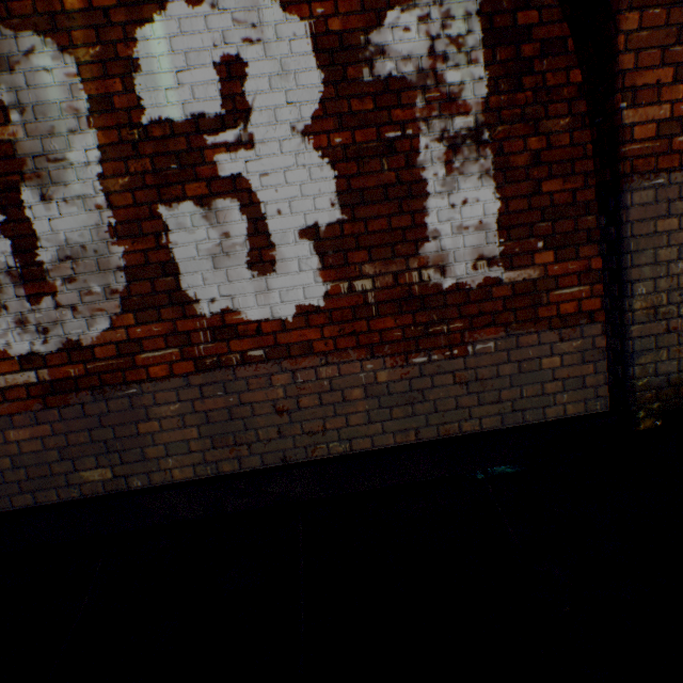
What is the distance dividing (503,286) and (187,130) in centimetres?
226

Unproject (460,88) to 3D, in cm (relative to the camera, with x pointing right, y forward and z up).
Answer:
(75, 215, 160)

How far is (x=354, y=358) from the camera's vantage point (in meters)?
2.34

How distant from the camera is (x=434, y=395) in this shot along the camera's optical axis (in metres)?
2.41

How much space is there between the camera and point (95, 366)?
7.38 ft

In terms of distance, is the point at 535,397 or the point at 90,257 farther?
the point at 535,397

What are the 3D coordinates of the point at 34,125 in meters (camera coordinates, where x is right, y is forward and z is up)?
(-1.84, 2.05, 1.30)

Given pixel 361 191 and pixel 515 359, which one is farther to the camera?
pixel 515 359

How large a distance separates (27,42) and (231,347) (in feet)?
6.93

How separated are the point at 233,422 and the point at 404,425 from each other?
1199 millimetres

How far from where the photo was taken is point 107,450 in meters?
2.33

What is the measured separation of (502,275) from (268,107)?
185 cm

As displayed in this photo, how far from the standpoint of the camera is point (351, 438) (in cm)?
241

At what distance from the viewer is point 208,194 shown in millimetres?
2152

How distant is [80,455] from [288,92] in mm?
2731

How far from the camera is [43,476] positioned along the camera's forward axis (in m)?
2.33

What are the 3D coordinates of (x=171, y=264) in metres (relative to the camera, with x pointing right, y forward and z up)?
(-1.09, 2.19, 0.50)

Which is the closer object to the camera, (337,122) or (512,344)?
(337,122)

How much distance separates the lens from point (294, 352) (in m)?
2.31

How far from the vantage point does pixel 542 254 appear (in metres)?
2.32

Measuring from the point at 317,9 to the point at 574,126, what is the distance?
177 cm
